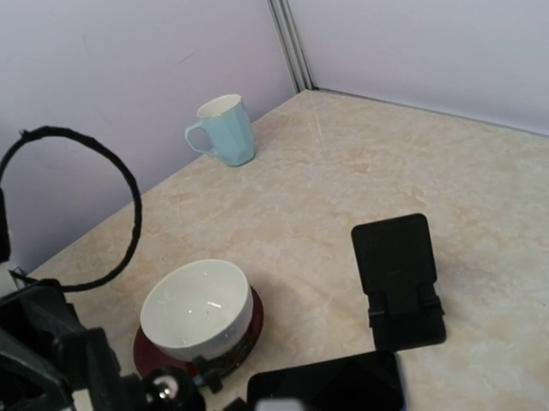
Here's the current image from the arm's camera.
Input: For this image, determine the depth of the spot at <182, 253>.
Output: 62.7 cm.
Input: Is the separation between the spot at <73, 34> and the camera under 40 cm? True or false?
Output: False.
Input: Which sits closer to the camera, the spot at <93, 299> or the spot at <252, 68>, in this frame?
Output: The spot at <93, 299>.
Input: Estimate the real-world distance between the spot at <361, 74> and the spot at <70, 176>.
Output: 60.4 cm.
